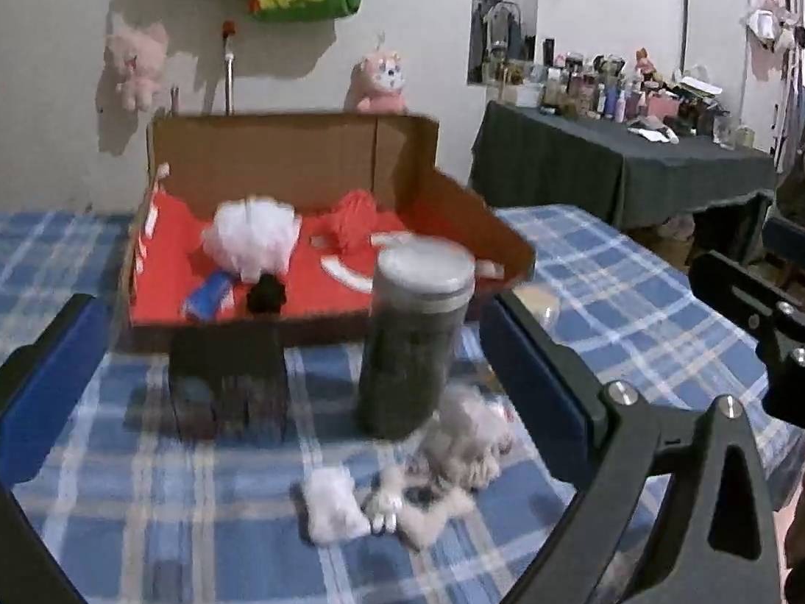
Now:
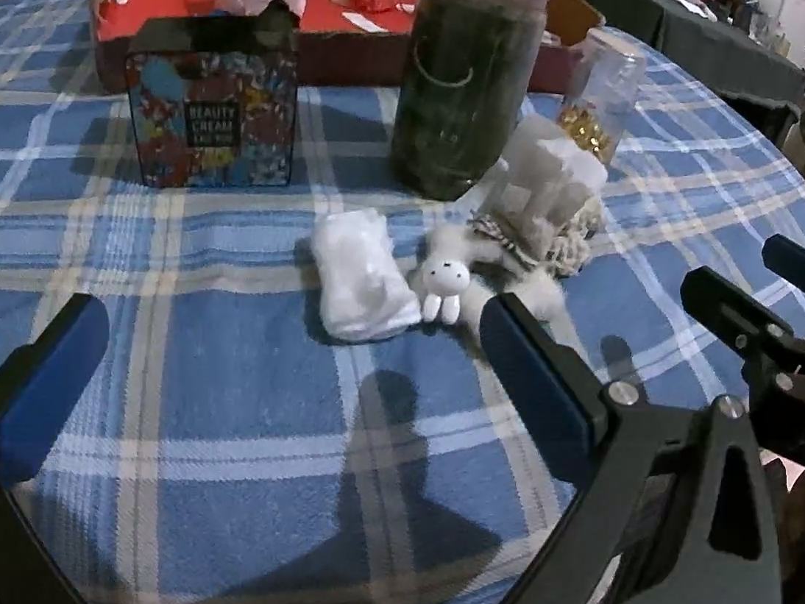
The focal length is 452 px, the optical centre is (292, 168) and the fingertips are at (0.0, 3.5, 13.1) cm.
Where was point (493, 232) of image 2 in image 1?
[423, 470]
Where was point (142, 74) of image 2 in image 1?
[181, 388]
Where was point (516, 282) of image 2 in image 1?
[438, 500]
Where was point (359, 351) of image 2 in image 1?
[333, 549]
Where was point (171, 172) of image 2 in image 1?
[201, 433]
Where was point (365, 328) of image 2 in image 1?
[335, 539]
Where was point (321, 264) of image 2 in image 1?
[307, 501]
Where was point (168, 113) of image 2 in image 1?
[199, 407]
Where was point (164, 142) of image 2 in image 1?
[195, 418]
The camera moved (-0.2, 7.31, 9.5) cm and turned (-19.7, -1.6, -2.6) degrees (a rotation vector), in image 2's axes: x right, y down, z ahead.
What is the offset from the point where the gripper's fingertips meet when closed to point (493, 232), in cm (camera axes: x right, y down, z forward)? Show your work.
In image 1: (423, 470)
Lens distortion: too large to triangulate
Depth by eye ≈ 16.6 cm
Right of the camera ≈ 8.0 cm
Down from the camera ≈ 2.6 cm
Offset = (right, down, depth) − fingertips = (8.0, 2.6, 16.6) − (0.0, 3.5, 13.1) = (8.0, -0.9, 3.5) cm
Between the fingers? no
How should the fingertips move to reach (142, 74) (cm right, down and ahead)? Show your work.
In image 1: (181, 388)
Lens distortion: too large to triangulate
Depth by eye ≈ 16.6 cm
Right of the camera ≈ -5.8 cm
Down from the camera ≈ -3.6 cm
Offset = (right, down, depth) − fingertips = (-5.8, -3.6, 16.6) − (0.0, 3.5, 13.1) = (-5.8, -7.1, 3.5) cm
Between the fingers? no
